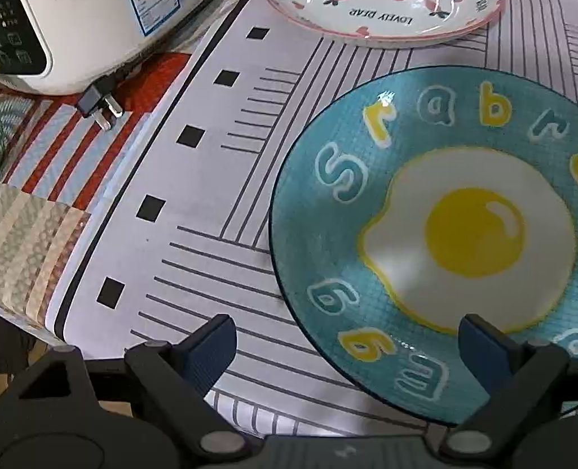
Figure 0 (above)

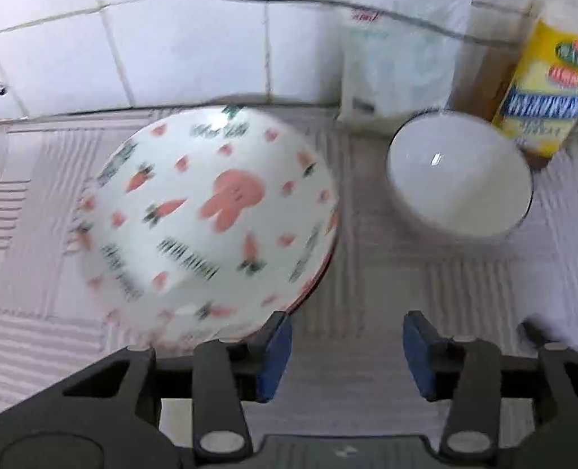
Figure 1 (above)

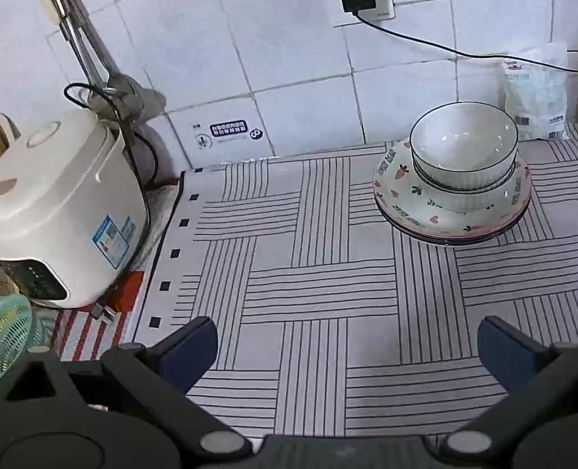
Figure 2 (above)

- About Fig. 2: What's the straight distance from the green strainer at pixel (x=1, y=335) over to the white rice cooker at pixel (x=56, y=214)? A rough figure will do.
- roughly 23 centimeters
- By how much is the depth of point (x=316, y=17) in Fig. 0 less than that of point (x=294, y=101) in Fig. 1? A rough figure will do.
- 11 centimeters
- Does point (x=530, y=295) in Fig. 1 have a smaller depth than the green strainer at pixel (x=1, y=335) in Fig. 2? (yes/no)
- yes
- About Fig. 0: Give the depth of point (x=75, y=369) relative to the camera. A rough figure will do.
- roughly 8 centimeters
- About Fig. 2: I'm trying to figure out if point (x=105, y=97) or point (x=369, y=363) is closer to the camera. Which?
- point (x=369, y=363)
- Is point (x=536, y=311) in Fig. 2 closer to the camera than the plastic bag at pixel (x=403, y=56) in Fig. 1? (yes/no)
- no
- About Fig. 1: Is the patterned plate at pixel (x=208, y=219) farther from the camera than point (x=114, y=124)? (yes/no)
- no
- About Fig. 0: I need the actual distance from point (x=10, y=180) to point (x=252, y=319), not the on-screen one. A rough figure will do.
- roughly 25 centimeters
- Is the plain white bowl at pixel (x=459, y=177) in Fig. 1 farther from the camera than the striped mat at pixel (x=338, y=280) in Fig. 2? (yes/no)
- no
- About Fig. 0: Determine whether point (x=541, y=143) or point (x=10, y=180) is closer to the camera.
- point (x=541, y=143)
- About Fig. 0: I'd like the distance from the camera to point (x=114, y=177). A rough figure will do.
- roughly 26 centimeters
